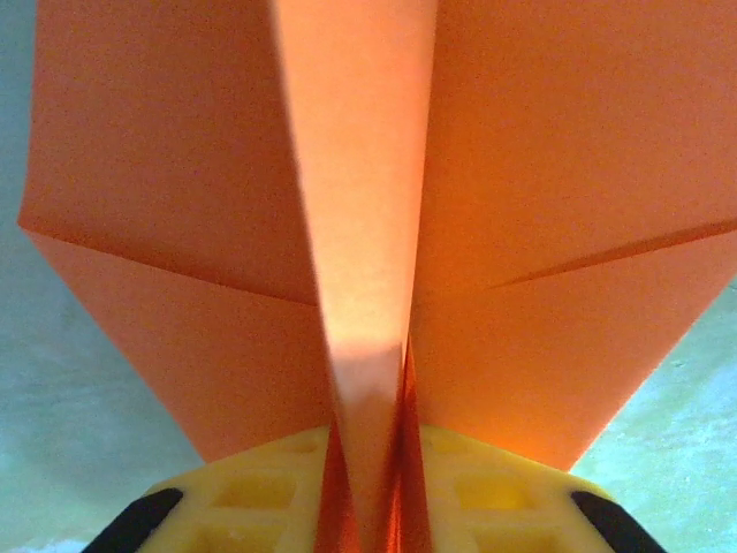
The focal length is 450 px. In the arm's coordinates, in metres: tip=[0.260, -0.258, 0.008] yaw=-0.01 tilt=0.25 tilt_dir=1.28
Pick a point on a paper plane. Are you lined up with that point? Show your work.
Paper plane: pixel (207, 207)
Spot straight below the gripper: (373, 417)
Gap right in the image ≈ -0.027 m
Gap up in the image ≈ 0.045 m
Image right, in the arm's axes = (cos(yaw), sin(yaw)) = (cos(-0.01), sin(-0.01)) = (1.000, -0.010)
Image up, in the arm's axes = (-sin(yaw), cos(yaw)) = (0.010, 1.000)
Move = gap right × image right + gap up × image up = -0.027 × (1.000, -0.010) + 0.045 × (0.010, 1.000) = (-0.027, 0.045) m
New position = tip + move = (0.260, -0.258) + (-0.027, 0.045) = (0.233, -0.213) m
Length of the move = √((-0.027)² + 0.045²) = 0.052 m
Lined up (within 0.02 m)? 0.052 ≥ 0.02, so no
